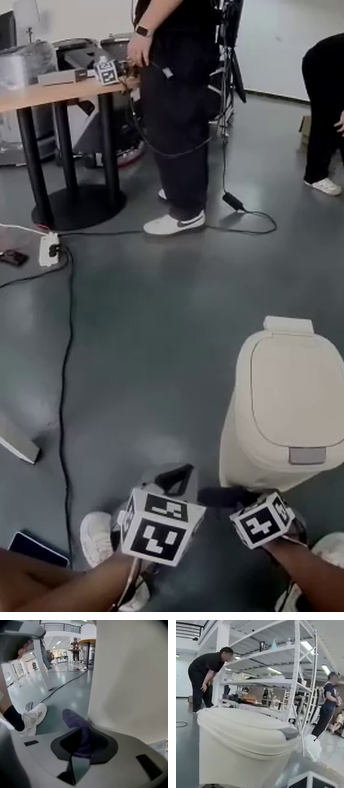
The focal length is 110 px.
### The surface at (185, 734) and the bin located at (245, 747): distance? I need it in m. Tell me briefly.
distance from the surface at (185, 734) to the bin located at (245, 747) is roughly 1.05 metres

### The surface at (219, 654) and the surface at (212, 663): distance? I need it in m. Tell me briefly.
distance from the surface at (219, 654) to the surface at (212, 663) is roughly 0.24 metres

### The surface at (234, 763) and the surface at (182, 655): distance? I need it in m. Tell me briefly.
distance from the surface at (234, 763) to the surface at (182, 655) is roughly 6.20 metres

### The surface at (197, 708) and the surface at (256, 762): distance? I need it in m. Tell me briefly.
distance from the surface at (197, 708) to the surface at (256, 762) is roughly 2.27 metres

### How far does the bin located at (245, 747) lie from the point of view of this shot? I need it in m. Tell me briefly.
The distance between the lens and the bin located at (245, 747) is 0.17 metres.

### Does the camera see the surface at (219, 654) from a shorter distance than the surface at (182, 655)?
yep

